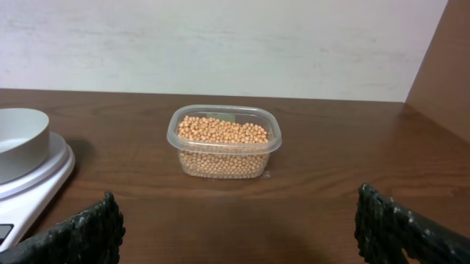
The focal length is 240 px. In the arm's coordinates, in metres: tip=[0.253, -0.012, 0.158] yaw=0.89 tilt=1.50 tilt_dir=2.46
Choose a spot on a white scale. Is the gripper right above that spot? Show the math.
White scale: pixel (28, 191)
Where the gripper would land: below the picture
Error right in the picture ~ -0.231 m
Error up in the picture ~ 0.139 m
Picture right, in the arm's axes = (cos(yaw), sin(yaw)) = (cos(0.89), sin(0.89)) = (0.629, 0.777)
Picture up, in the arm's axes = (-sin(yaw), cos(yaw)) = (-0.777, 0.629)
Move = error right * picture right + error up * picture up = -0.231 * (0.629, 0.777) + 0.139 * (-0.777, 0.629) = (-0.253, -0.092) m
Goal = tip + move = (0.253, -0.012) + (-0.253, -0.092) = (0.000, -0.104) m
Length of the move = sqrt((-0.253)**2 + (-0.092)**2) = 0.269 m
Lined up (within 0.02 m)? 0.269 >= 0.02, so no
